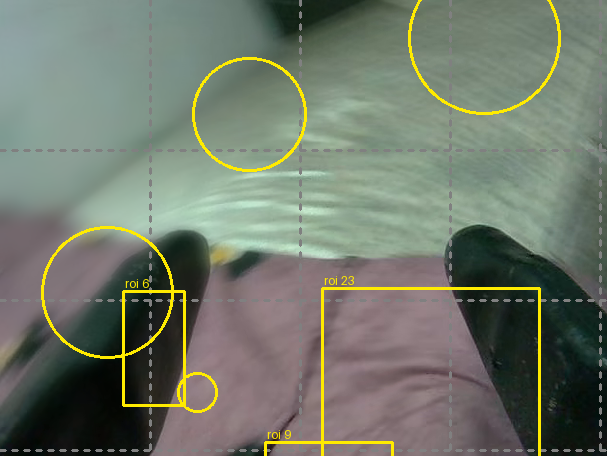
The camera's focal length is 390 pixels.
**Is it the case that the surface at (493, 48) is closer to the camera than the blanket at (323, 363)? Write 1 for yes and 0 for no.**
0

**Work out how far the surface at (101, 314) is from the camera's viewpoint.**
62 mm

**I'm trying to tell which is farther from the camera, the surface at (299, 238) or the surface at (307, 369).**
the surface at (299, 238)

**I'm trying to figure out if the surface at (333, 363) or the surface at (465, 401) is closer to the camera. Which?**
the surface at (465, 401)

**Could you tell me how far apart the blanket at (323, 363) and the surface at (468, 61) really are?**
517 mm

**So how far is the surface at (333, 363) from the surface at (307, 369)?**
18 mm

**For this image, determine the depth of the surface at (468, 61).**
574 mm

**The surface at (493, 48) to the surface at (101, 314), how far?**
653 mm

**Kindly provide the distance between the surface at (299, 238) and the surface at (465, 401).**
269 mm

